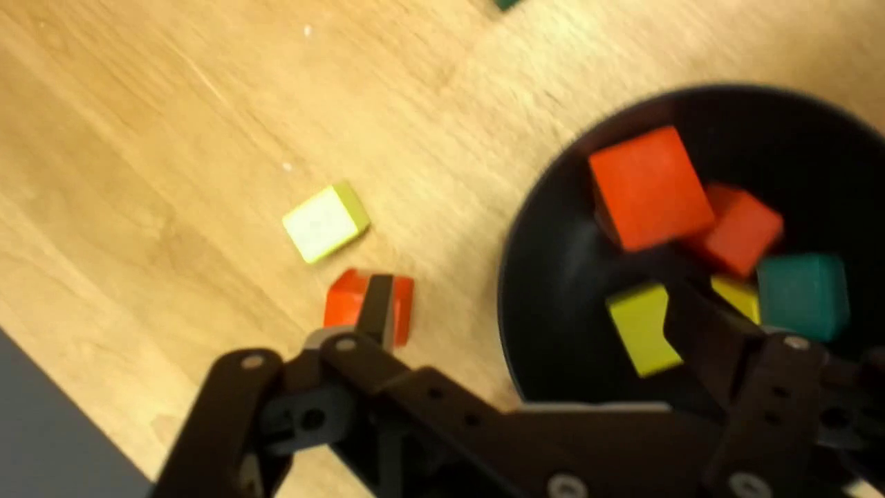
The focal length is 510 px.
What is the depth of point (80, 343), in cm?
33.0
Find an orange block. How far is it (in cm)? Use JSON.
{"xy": [650, 183], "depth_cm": 22.5}
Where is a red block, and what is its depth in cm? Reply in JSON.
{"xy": [346, 301], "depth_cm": 26.1}
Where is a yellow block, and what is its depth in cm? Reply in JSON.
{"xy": [328, 223], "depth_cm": 26.4}
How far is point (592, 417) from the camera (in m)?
0.094
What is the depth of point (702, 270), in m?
0.258
